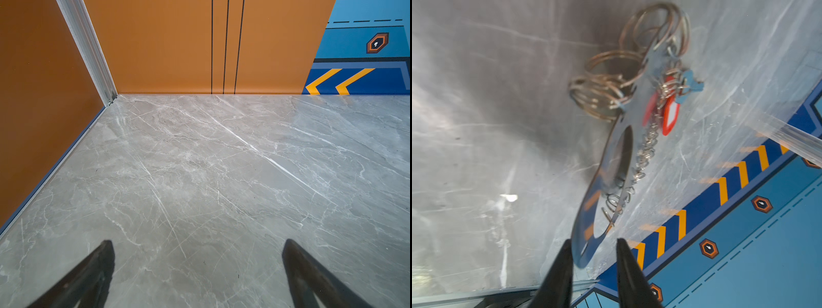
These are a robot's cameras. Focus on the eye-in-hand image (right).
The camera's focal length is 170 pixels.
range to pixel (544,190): 14 centimeters
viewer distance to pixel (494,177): 10 centimeters
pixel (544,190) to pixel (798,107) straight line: 67 centimeters
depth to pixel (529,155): 11 centimeters
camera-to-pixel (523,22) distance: 7 centimeters
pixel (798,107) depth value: 52 centimeters
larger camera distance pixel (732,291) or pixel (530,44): pixel (732,291)
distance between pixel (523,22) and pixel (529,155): 7 centimeters
